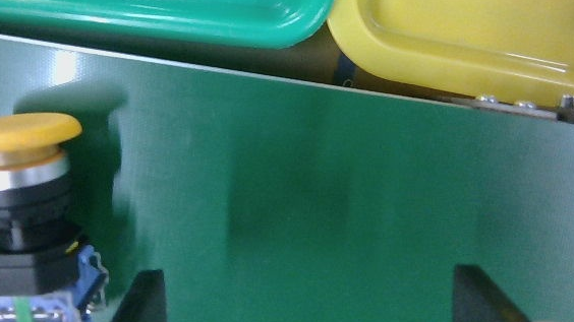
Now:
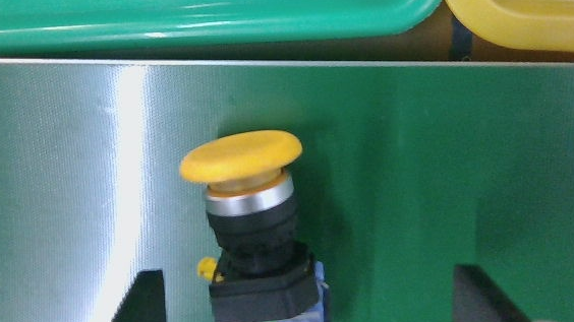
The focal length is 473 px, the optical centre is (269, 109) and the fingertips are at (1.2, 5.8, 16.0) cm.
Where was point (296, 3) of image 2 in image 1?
[193, 4]
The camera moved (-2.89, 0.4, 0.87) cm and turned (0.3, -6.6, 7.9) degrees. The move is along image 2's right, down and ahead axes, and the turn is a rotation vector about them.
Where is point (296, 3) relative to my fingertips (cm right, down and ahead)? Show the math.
Same point in image 1: (193, 4)
Lens distortion: small
With the camera's turn undone = (193, 4) rotated by (-0.3, 6.6, -7.9) degrees = (235, 16)
Disparity in x = 235 − 296 = -61 px
Pixels from centre = 235 − 269 = -34 px
Depth = (focal length × move right − pixels from centre × move ahead) ÷ disparity = (473 × (-2.89) − (-34) × 0.87) ÷ (-61) = (-1366.97 − (-29.58)) ÷ (-61) = -1337.39 ÷ (-61) = 21.9 cm
Right of the camera = (x − centre x) × depth ÷ focal length = (296 − 269) × 21.9 ÷ 473 = 1.3 cm
Down from the camera = (y − centre y) × depth ÷ focal length = (3 − 109) × 21.9 ÷ 473 = -4.9 cm
Offset = (right, down, depth) − fingertips = (1.3, -4.9, 21.9) − (1.2, 5.8, 16.0) = (0.1, -10.7, 5.9) cm
Is that point where the fingertips would close? no
